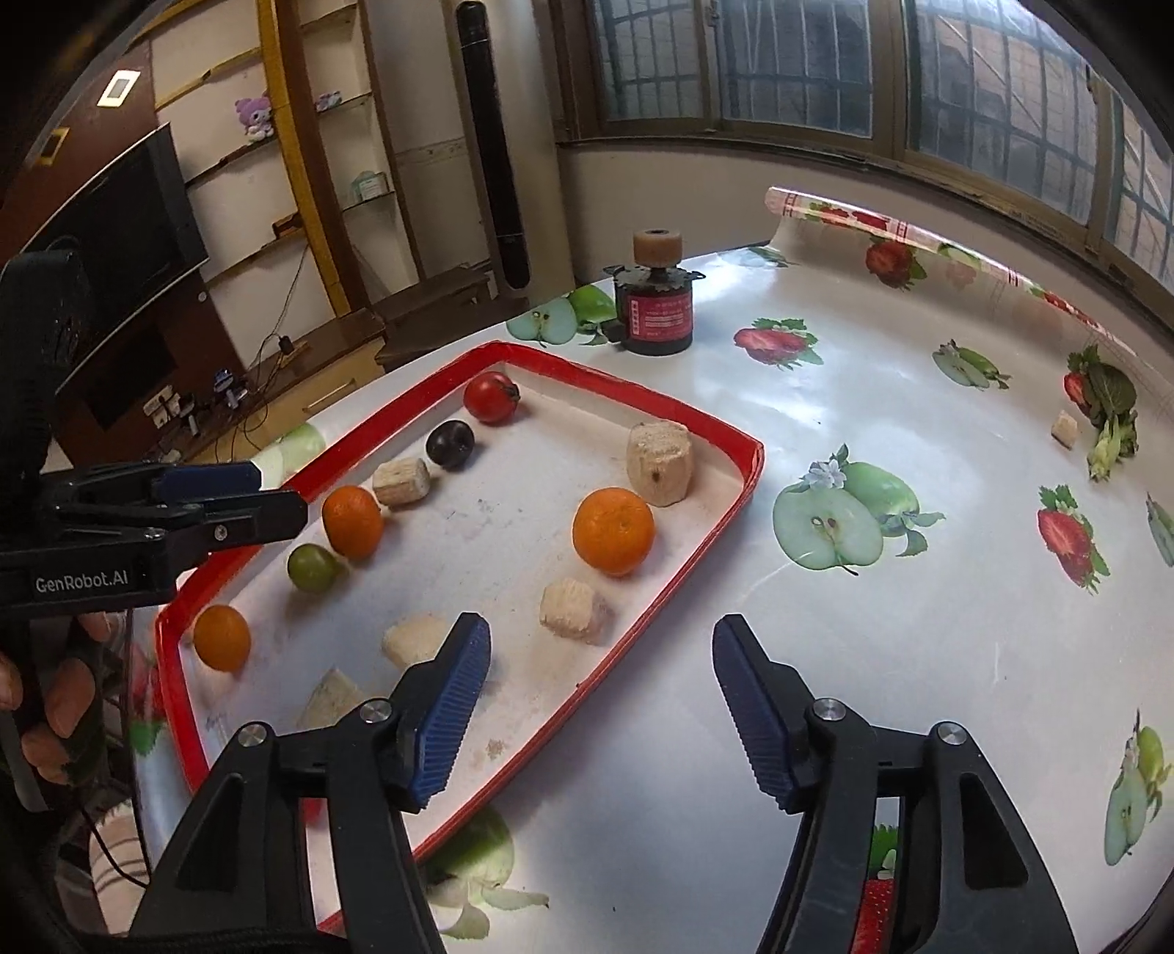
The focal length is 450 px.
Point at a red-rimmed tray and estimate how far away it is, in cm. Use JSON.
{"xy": [483, 544], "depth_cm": 21.4}
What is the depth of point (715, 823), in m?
0.124
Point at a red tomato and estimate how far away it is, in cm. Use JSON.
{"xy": [491, 395], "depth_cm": 25.7}
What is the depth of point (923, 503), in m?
0.202
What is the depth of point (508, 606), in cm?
19.0
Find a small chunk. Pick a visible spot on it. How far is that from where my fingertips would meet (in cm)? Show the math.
Where the fingertips would meet: at (602, 629), depth ≈ 12.9 cm
Small chunk: at (658, 448), depth ≈ 20.6 cm
Ahead = object depth - fingertip depth = 20.6 - 12.9 = 7.7 cm
Right of the fingertips ≈ 2.6 cm
Down from the fingertips ≈ -6.3 cm
Distance = sqrt(ahead^2 + right^2 + down^2) = sqrt(7.7^2 + 2.6^2 + (-6.3)^2) = 10.3 cm
